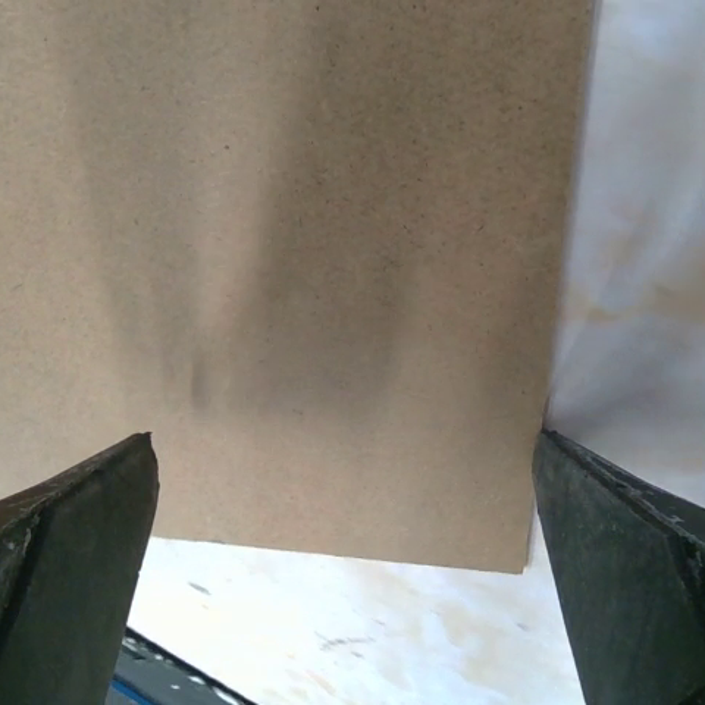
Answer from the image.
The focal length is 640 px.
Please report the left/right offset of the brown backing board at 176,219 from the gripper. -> left: 4 centimetres
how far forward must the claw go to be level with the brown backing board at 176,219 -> 4 centimetres
